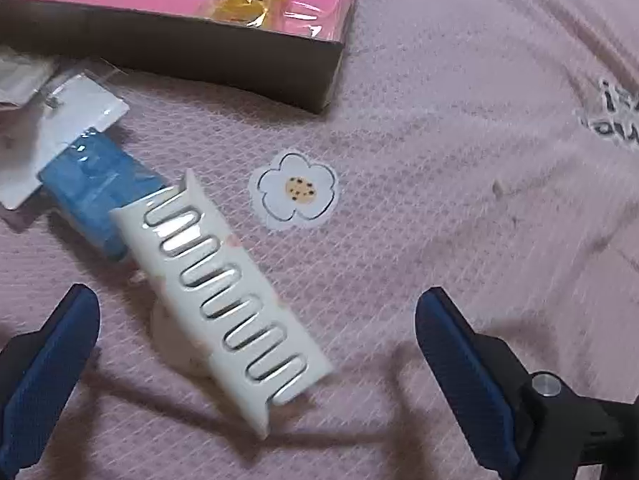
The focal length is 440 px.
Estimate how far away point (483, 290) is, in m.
0.142
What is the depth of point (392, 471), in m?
0.110
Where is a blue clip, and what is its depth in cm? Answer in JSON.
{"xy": [99, 192], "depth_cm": 13.8}
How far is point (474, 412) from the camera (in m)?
0.074
